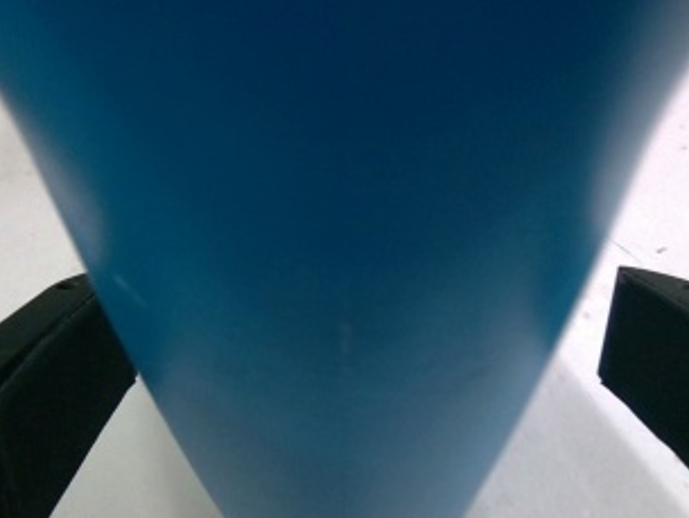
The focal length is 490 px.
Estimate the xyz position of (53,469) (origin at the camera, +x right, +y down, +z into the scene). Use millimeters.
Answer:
(-41, 29, 66)

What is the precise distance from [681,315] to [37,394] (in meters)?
0.095

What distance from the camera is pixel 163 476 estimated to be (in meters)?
0.141

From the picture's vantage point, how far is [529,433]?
150 millimetres

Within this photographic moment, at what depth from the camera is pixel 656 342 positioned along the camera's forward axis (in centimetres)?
8.3

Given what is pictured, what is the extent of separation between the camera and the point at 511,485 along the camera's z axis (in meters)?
0.141

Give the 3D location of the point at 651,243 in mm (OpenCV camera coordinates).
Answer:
(120, -6, 198)

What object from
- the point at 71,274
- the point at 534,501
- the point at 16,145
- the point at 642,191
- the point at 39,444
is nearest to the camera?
the point at 39,444

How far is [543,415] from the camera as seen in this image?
154 millimetres

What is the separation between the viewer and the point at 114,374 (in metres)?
0.084

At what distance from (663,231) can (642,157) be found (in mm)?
48

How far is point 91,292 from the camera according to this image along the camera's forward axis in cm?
7.8

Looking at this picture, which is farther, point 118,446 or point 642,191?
point 642,191

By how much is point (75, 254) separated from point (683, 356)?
0.656 feet

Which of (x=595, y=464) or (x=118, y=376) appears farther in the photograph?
(x=595, y=464)

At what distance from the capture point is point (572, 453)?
0.147 meters

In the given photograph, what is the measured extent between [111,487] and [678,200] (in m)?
0.240
